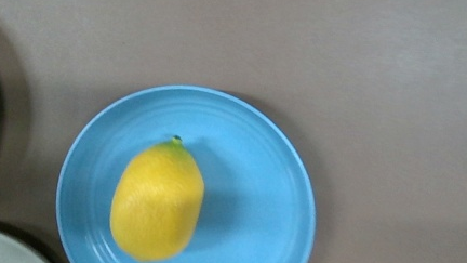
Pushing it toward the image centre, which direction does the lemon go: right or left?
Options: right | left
right
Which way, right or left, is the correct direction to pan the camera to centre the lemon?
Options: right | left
left
